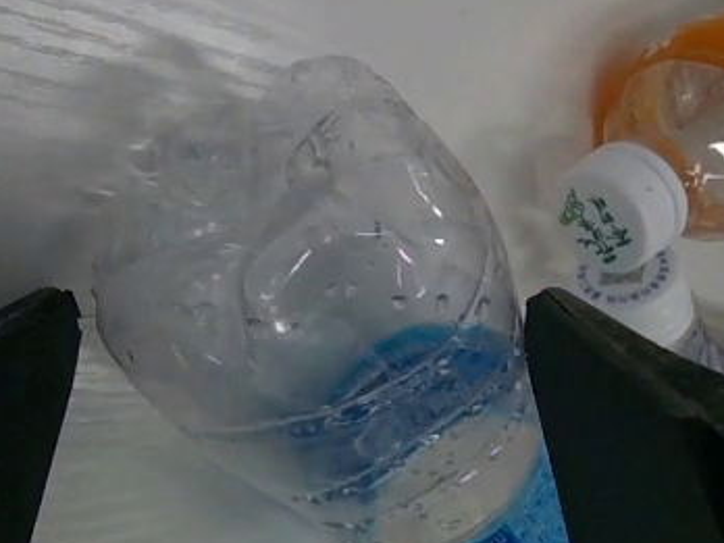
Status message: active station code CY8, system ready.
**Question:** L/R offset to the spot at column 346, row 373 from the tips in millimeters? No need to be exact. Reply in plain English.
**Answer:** Estimate: 8 millimetres right.

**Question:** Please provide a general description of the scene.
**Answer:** A crumpled, transparent plastic bottle with droplets on it lies between two dark gripper jaws, with something blue visible through and beside it. To the right are two white caps with printed markings and a partly visible orange and clear object. The surface beneath is pale, with faint streaks on the left.

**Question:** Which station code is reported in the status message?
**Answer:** The reported station code is CY8.

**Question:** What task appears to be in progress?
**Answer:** Grasping a crumpled plastic bottle.

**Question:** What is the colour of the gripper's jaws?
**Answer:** Black.

